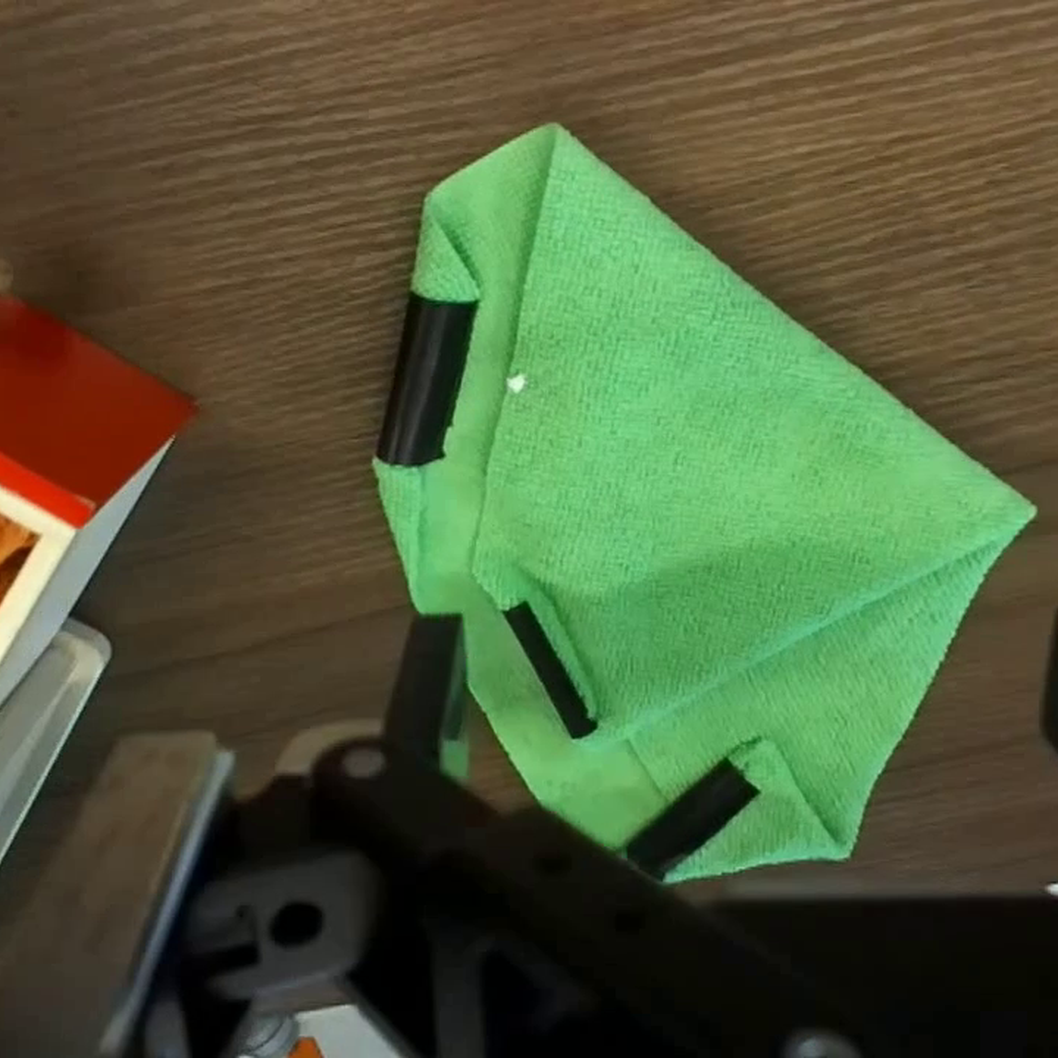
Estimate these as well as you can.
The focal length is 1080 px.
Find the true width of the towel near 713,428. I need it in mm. 184 mm
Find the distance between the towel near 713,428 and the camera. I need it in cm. 29.6 cm
